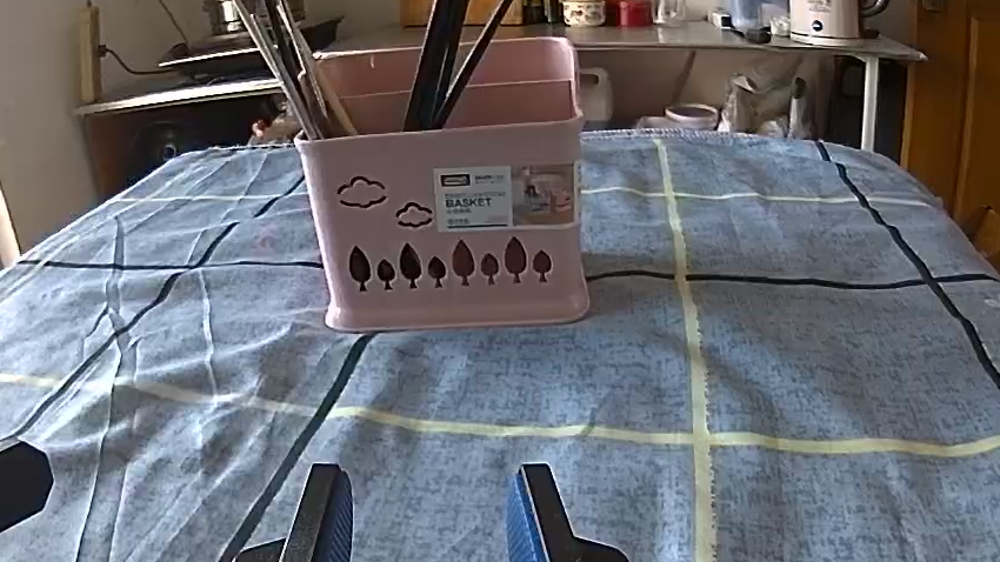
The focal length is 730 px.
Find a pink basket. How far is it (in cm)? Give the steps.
Location: (458, 225)
Edges: (308, 191), (577, 178)
Size in pixels = sqrt((577 - 308)**2 + (191 - 178)**2) = 269 px
True size ~ 13.9 cm
Distance from the camera = focal length * true size / size in pixels = 730 * 13.9 / 269 = 37.7 cm
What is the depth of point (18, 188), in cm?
144.2
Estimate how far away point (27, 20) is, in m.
1.376
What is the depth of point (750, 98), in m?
1.464
